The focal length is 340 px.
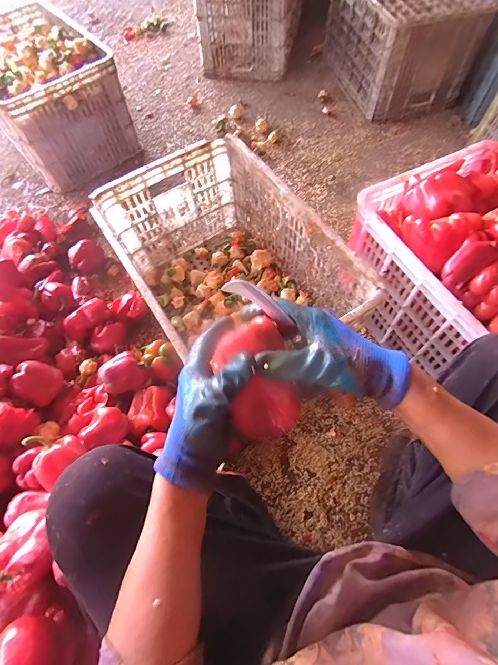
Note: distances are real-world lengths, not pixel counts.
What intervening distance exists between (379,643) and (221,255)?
31.47 inches

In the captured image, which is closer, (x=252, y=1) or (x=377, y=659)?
(x=377, y=659)

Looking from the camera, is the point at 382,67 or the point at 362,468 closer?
the point at 362,468

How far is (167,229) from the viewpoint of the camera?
86.0 cm

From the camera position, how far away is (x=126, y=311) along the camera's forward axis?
83.6cm

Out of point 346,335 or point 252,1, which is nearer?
point 346,335

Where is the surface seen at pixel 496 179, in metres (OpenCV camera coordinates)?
(0.473, -0.291, 0.648)

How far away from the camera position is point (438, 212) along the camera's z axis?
62.3cm

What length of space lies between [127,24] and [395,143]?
1.279m

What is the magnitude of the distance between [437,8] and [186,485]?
4.781 ft

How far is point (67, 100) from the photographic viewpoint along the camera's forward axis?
917mm

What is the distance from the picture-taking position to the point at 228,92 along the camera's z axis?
1.292 metres

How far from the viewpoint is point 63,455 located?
1.837 ft

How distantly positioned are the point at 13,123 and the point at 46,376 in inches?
27.11

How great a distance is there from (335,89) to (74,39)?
0.915 metres

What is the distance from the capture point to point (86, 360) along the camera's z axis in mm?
761

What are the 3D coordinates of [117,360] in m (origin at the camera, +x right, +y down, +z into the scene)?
(-0.275, 0.059, 0.709)

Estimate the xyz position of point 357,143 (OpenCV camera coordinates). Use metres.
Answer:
(0.367, -0.642, 1.151)

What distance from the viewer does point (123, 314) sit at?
836mm

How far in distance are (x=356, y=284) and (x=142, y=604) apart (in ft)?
1.779

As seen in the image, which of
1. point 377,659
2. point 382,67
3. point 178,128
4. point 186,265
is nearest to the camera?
point 377,659

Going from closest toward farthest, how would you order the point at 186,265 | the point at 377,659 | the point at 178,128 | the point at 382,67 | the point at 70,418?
1. the point at 377,659
2. the point at 70,418
3. the point at 186,265
4. the point at 382,67
5. the point at 178,128

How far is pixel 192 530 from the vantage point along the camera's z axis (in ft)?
1.009
